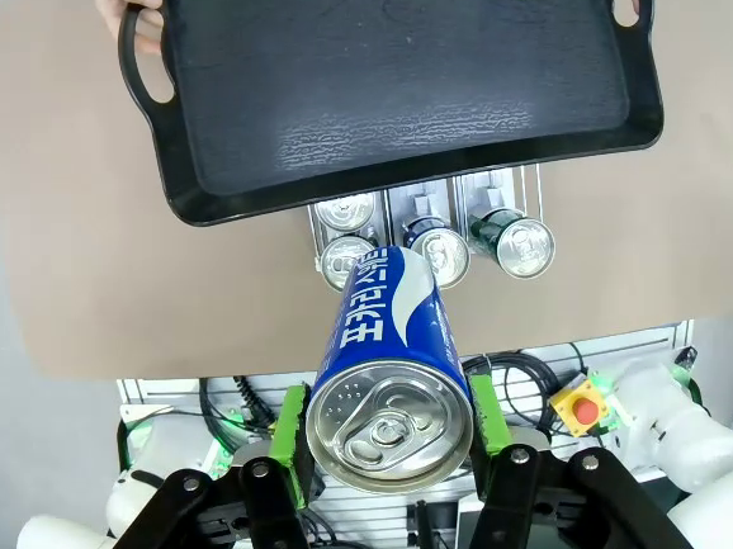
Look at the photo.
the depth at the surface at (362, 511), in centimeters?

It's 78.9 cm away.

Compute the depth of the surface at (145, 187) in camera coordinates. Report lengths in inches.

Close to 20.0 in.

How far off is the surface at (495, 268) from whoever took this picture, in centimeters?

Around 52.5 cm.

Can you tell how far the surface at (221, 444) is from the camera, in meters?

It's 0.724 m away.

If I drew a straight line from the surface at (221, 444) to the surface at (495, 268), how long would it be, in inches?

21.1 in

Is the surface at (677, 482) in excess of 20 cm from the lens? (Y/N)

Y

